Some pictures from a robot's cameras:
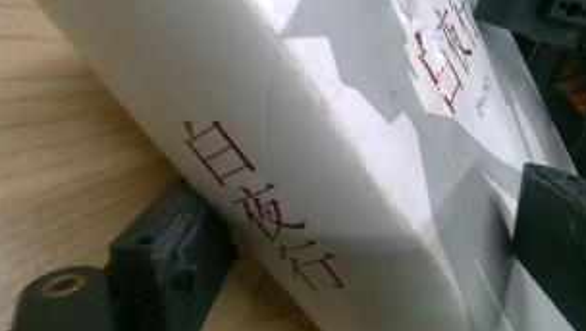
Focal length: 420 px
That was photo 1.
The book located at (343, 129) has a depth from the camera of 6.1 centimeters.
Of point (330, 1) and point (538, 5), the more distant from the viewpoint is point (538, 5).
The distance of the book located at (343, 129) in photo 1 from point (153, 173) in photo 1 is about 6.2 centimeters.
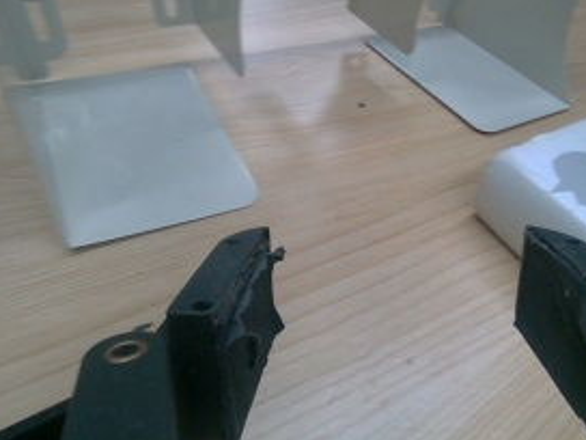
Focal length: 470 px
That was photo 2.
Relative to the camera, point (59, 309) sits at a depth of 18.2 centimeters.
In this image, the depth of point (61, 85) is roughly 27.6 centimeters.
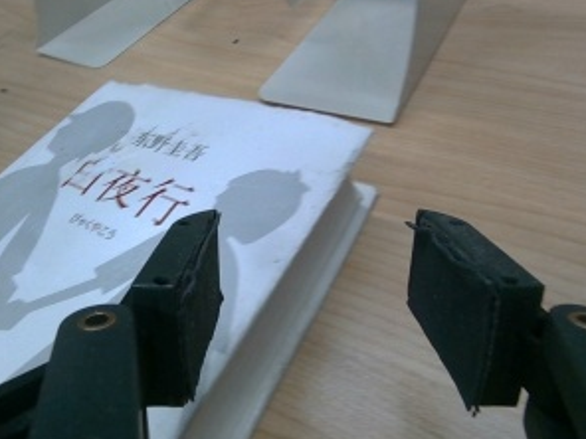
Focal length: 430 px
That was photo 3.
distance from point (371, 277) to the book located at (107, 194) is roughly 10.4 centimeters
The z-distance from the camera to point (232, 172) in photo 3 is 14.7 centimeters.
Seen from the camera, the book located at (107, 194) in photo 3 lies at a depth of 15.5 centimeters.
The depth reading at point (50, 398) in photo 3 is 5.1 centimeters.
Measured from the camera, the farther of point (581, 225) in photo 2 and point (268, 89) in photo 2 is point (268, 89) in photo 2.
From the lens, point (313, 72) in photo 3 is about 24.8 centimeters away.
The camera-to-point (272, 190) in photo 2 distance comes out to 23.3 centimeters.
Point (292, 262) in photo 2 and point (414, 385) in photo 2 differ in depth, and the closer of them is point (414, 385) in photo 2.
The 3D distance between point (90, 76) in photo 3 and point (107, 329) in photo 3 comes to 29.3 centimeters.
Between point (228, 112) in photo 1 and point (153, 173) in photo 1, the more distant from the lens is point (153, 173) in photo 1.
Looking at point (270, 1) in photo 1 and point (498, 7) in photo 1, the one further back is point (498, 7) in photo 1.
